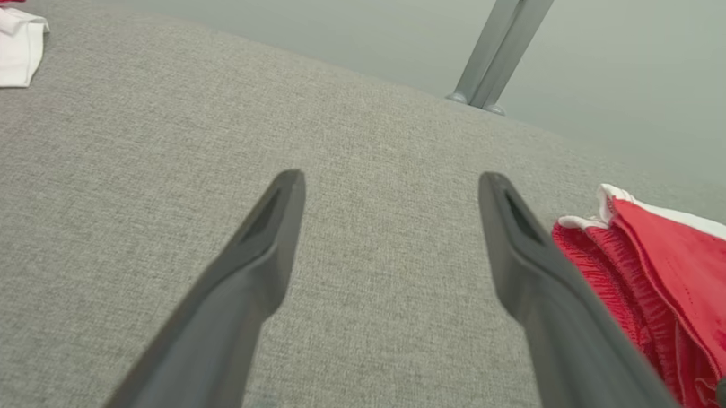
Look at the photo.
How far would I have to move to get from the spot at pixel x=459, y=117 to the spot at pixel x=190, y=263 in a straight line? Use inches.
10.3 inches.

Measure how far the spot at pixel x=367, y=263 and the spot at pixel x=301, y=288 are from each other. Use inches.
1.4 inches.

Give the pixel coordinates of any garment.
x=710, y=312

